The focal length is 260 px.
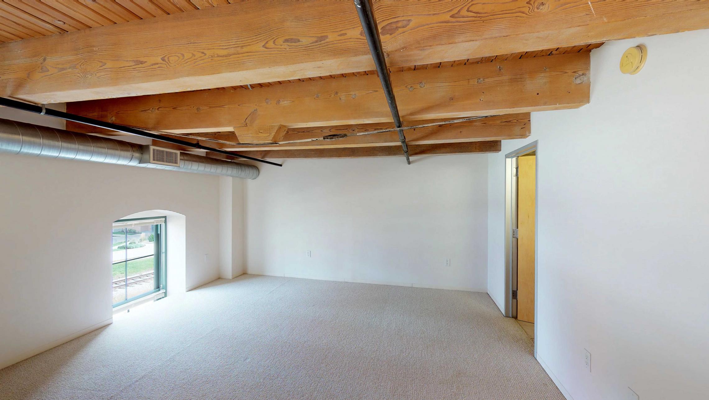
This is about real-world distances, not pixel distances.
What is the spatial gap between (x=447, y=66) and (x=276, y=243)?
4.26 metres

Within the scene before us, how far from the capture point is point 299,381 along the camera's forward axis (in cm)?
221

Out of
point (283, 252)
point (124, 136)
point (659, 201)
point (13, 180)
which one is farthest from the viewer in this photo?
point (283, 252)

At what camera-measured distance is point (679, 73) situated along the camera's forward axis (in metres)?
1.13

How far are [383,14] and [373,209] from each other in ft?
11.9

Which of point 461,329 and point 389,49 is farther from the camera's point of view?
point 461,329

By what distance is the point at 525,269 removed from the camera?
3.29 m

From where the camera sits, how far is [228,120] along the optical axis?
209 cm

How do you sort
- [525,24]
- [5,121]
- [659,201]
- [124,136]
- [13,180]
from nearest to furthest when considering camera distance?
1. [525,24]
2. [659,201]
3. [5,121]
4. [13,180]
5. [124,136]

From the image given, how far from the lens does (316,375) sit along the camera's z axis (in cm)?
227

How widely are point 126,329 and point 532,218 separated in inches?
196

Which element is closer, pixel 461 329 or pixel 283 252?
pixel 461 329

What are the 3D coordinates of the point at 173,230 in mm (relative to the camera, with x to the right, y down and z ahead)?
(-2936, 491, 4262)

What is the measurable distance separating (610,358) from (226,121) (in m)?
3.00

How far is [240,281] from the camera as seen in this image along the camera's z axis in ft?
15.5

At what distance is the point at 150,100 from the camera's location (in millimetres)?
2223

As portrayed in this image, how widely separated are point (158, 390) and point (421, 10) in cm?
309

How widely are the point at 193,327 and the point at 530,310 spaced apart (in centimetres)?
409

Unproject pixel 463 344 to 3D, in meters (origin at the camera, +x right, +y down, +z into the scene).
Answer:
(1.13, 1.50, 2.73)

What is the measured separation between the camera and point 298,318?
3.30 metres

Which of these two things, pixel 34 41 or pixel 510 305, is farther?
pixel 510 305

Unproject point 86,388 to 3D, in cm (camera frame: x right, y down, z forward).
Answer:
(-217, 152, 212)

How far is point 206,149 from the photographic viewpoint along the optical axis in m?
2.87
